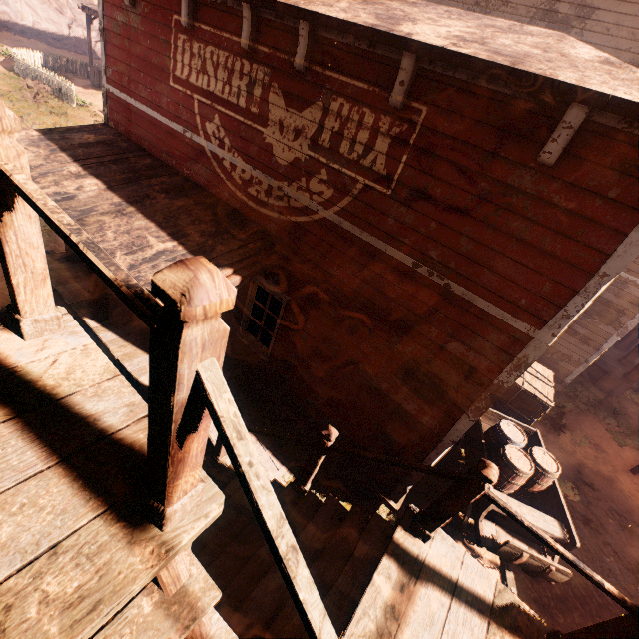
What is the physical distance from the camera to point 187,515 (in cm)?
137

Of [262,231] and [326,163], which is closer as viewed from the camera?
[326,163]

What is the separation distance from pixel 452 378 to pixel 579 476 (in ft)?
28.1

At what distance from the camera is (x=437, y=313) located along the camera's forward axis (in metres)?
4.32

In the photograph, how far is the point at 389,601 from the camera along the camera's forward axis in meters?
2.61

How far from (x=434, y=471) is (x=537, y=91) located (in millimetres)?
3693

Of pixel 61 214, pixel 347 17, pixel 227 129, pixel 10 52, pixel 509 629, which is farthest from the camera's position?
pixel 10 52

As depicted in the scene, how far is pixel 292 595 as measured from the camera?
929 mm

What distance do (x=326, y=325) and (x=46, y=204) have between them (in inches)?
179

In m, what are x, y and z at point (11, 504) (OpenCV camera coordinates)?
(-1.18, 0.71, 1.22)

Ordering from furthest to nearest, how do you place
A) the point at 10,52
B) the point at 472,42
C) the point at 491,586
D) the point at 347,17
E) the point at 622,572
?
the point at 10,52
the point at 622,572
the point at 347,17
the point at 472,42
the point at 491,586

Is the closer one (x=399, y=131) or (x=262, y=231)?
(x=399, y=131)

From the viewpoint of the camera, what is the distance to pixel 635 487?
9.79m

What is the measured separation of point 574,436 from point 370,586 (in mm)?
11777

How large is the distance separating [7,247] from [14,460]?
96 centimetres

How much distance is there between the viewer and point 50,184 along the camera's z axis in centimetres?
547

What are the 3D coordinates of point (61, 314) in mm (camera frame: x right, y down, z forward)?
(-1495, -32, 1851)

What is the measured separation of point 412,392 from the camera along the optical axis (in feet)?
16.2

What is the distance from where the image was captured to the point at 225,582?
3.17m

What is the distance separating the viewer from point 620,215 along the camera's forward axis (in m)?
3.00

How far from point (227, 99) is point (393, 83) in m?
2.99

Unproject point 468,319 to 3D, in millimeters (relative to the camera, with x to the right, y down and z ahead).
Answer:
(1914, -6, 4098)

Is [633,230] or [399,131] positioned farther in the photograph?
[399,131]
